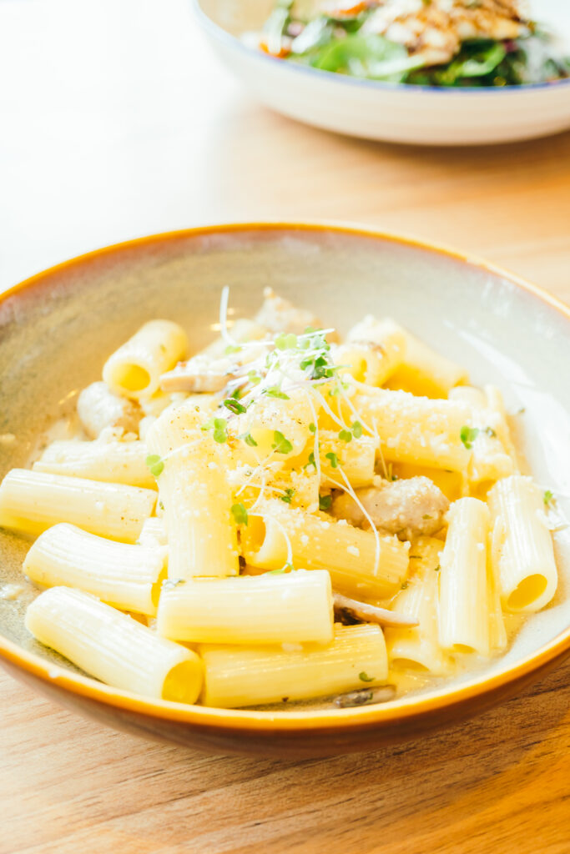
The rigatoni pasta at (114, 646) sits 30.4 cm from the camera.
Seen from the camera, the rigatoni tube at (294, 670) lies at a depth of 30.6 cm.
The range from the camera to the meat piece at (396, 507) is 34.3 cm.
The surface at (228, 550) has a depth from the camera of 32.2 cm.
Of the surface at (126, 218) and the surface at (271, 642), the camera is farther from the surface at (126, 218).
